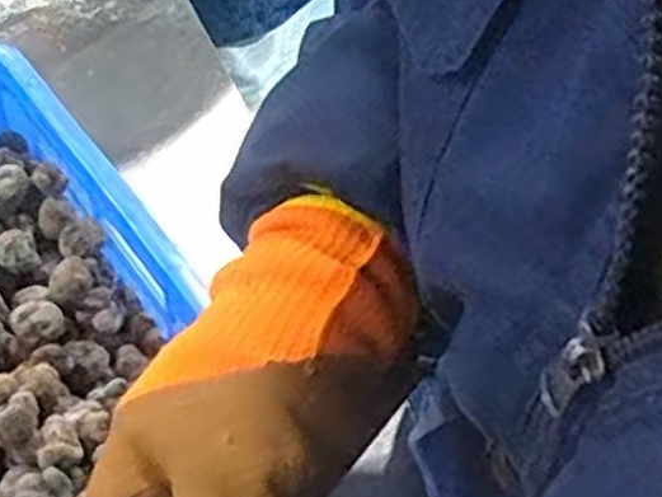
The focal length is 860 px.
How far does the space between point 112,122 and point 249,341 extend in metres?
0.475

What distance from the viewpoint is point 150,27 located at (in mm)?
761

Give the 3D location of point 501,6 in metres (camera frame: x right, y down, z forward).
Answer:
(0.039, -0.057, 0.207)

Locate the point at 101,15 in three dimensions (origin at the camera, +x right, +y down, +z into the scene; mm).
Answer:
(-215, -219, 772)

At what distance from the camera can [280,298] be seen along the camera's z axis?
11.45 inches

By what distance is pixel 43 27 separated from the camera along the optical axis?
2.471ft

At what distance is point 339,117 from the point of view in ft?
1.029

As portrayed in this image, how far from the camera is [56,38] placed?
74.8cm

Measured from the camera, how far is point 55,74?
71.6 centimetres

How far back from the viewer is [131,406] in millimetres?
282

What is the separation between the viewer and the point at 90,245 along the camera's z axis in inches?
22.48

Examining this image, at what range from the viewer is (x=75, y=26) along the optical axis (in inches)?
29.92

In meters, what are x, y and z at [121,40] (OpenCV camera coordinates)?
(-0.191, -0.190, 0.755)
